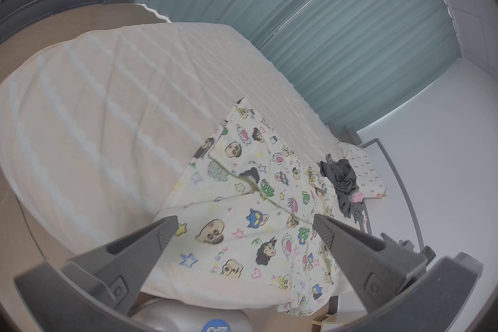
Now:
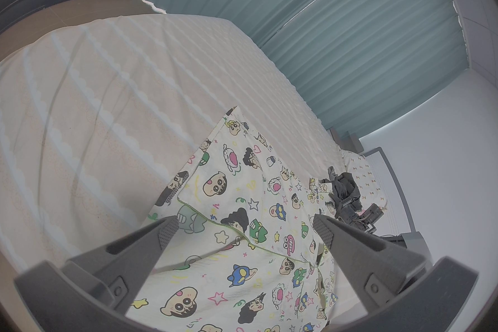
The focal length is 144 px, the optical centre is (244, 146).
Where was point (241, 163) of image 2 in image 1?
[251, 138]
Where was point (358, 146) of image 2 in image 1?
[356, 138]
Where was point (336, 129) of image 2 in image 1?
[334, 123]
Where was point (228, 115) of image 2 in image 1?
[238, 104]
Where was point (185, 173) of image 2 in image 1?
[213, 139]
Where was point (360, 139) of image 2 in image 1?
[358, 132]
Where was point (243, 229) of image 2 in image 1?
[256, 182]
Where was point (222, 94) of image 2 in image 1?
[232, 88]
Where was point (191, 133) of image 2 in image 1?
[213, 114]
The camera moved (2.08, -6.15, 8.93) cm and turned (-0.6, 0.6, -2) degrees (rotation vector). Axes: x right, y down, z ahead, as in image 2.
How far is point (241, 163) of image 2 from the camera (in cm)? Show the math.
Same point in image 1: (251, 138)
Lens distortion: small
Corrected for the turn = (251, 138) rotated by (0.6, -0.6, 2) degrees = (250, 137)
Shift in y = 137 - 163 = -26 px
Pixels from centre = 137 - 146 = -9 px
Depth = (focal length × move down - pixels from centre × move ahead) / shift = (144 × (-6.15) - (-9) × 8.93) / (-26) = (-885.6 - (-80.37)) / (-26) = -805.23 / (-26) = 31.0 cm
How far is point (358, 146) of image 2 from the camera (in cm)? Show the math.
Same point in image 1: (356, 138)
Lens distortion: too large to triangulate
Estimated depth ≈ 151.8 cm
